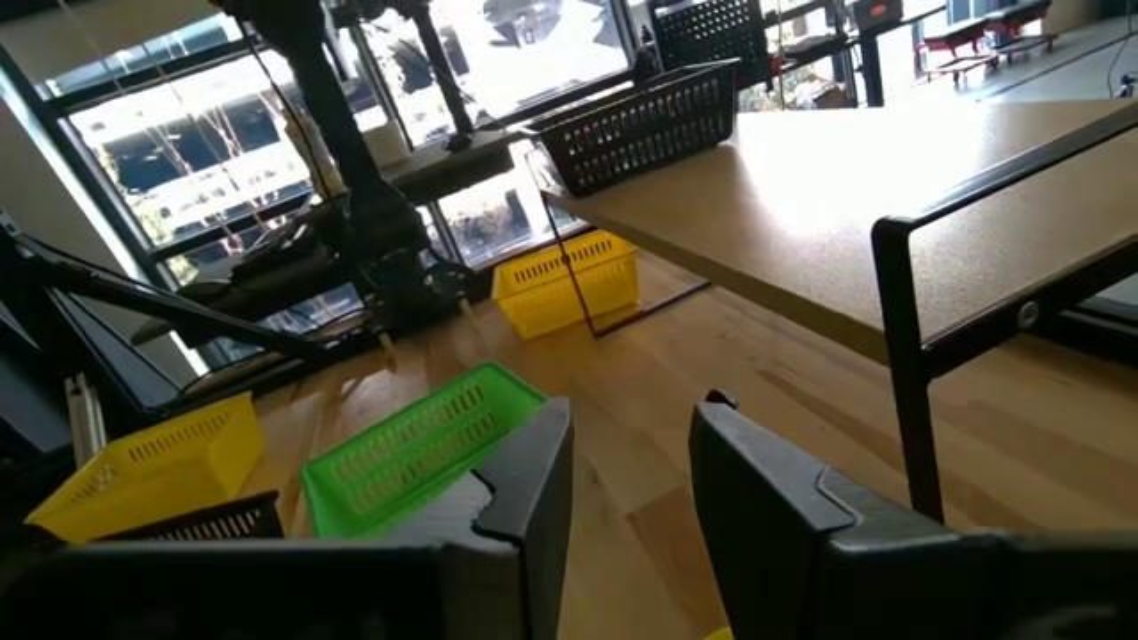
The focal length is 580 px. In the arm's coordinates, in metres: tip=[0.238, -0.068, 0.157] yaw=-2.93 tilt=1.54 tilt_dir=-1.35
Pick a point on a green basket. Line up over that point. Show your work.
Green basket: pixel (418, 450)
Where the gripper would land: below the image
Offset right in the image ≈ -0.179 m
Offset up in the image ≈ 0.256 m
Image right, in the arm's axes = (cos(yaw), sin(yaw)) = (cos(-2.93), sin(-2.93)) = (-0.978, -0.210)
Image up, in the arm's axes = (-sin(yaw), cos(yaw)) = (0.210, -0.978)
Move = offset right × image right + offset up × image up = -0.179 × (-0.978, -0.210) + 0.256 × (0.210, -0.978) = (0.229, -0.213) m
Target = tip + move = (0.238, -0.068) + (0.229, -0.213) = (0.467, -0.281) m
Distance to move = √(0.229² + (-0.213)²) = 0.313 m
Already lined up (within 0.02 m)? 0.313 ≥ 0.02, so no
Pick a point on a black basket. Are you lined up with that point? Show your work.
Black basket: pixel (644, 125)
Where the gripper would land: below the image
Offset right in the image ≈ 0.043 m
Offset up in the image ≈ 0.356 m
Image right, in the arm's axes = (cos(yaw), sin(yaw)) = (cos(-2.93), sin(-2.93)) = (-0.978, -0.210)
Image up, in the arm's axes = (-sin(yaw), cos(yaw)) = (0.210, -0.978)
Move = offset right × image right + offset up × image up = 0.043 × (-0.978, -0.210) + 0.356 × (0.210, -0.978) = (0.033, -0.357) m
Target = tip + move = (0.238, -0.068) + (0.033, -0.357) = (0.271, -0.425) m
Distance to move = √(0.033² + (-0.357)²) = 0.359 m
Lined up (within 0.02 m)? 0.359 ≥ 0.02, so no
